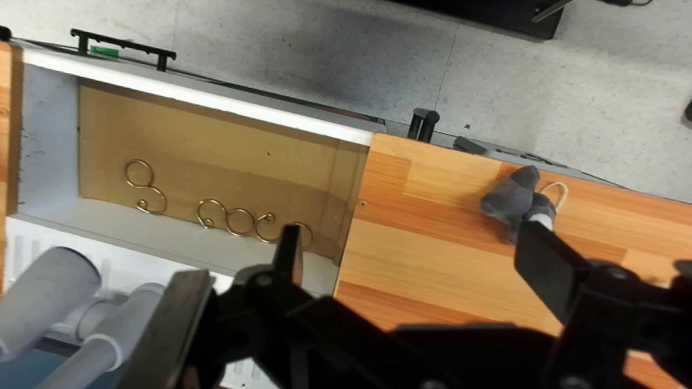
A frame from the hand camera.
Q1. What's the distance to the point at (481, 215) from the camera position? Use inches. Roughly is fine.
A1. about 13 inches

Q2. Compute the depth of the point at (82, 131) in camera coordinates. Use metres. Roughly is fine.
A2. about 0.49 metres

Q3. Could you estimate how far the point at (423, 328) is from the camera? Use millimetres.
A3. about 99 millimetres

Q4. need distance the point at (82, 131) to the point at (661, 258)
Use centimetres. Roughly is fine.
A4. about 62 centimetres

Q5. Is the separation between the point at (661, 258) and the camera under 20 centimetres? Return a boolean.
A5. false

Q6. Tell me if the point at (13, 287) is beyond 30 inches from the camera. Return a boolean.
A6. false

